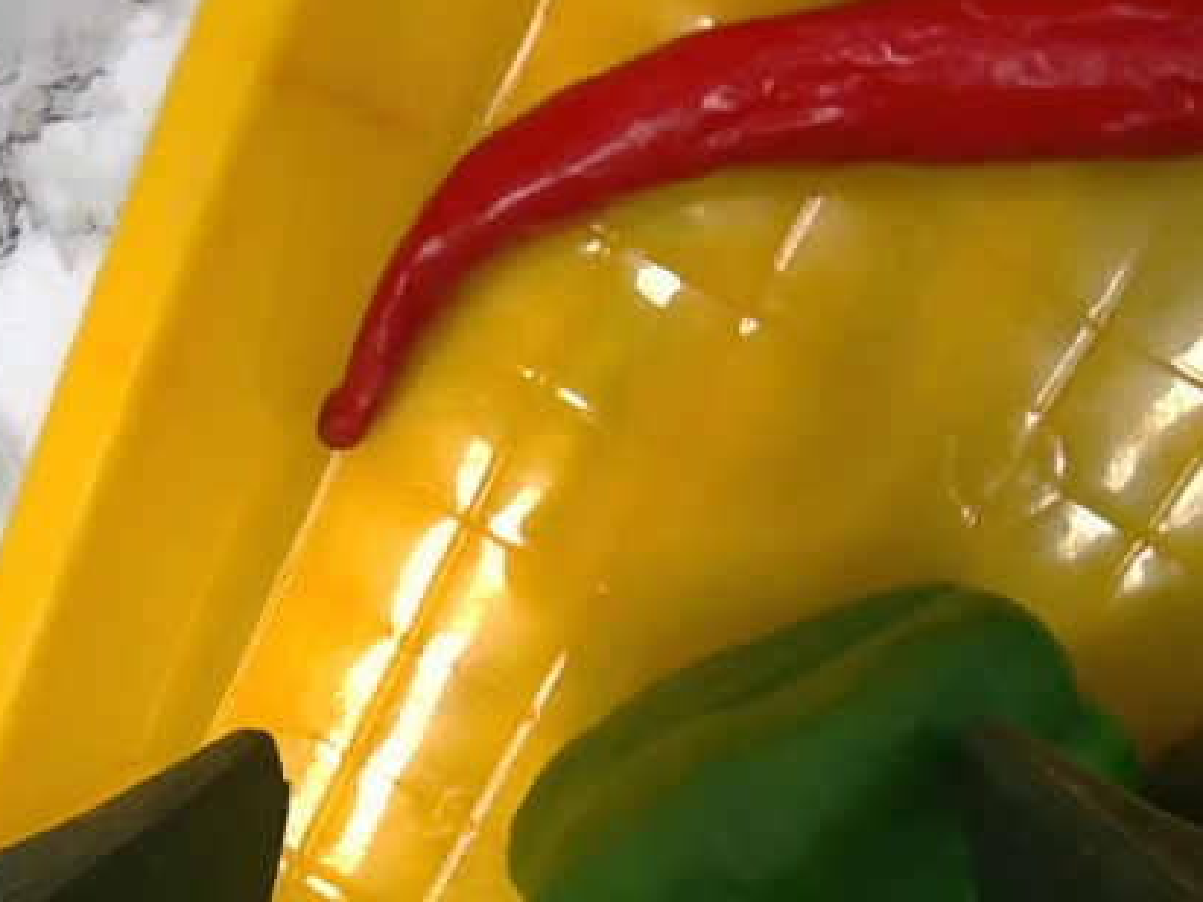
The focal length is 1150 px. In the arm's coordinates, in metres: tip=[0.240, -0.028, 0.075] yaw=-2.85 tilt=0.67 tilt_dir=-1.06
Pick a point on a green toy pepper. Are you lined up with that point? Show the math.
Green toy pepper: at (737, 862)
Where the gripper would land if it went straight down: (654, 694)
Offset right in the picture ≈ 0.016 m
Offset up in the picture ≈ -0.011 m
Picture right, in the arm's axes = (cos(yaw), sin(yaw)) = (cos(-2.85), sin(-2.85)) = (-0.958, -0.287)
Picture up, in the arm's axes = (-sin(yaw), cos(yaw)) = (0.287, -0.958)
Move = offset right × picture right + offset up × picture up = 0.016 × (-0.958, -0.287) + (-0.011) × (0.287, -0.958) = (-0.018, 0.006) m
Target = tip + move = (0.240, -0.028) + (-0.018, 0.006) = (0.222, -0.022) m
Length of the move = √((-0.018)² + 0.006²) = 0.019 m
Lined up (within 0.02 m)? 0.019 < 0.02, so yes
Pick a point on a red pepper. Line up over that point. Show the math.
Red pepper: at (1070, 65)
Where the gripper would land if it went straight down: (654, 694)
Offset right in the picture ≈ 0.056 m
Offset up in the picture ≈ 0.088 m
Picture right, in the arm's axes = (cos(yaw), sin(yaw)) = (cos(-2.85), sin(-2.85)) = (-0.958, -0.287)
Picture up, in the arm's axes = (-sin(yaw), cos(yaw)) = (0.287, -0.958)
Move = offset right × picture right + offset up × picture up = 0.056 × (-0.958, -0.287) + 0.088 × (0.287, -0.958) = (-0.028, -0.100) m
Target = tip + move = (0.240, -0.028) + (-0.028, -0.100) = (0.212, -0.128) m
Length of the move = √((-0.028)² + (-0.100)²) = 0.104 m
Lined up before moving (within 0.02 m)? 0.104 ≥ 0.02, so no
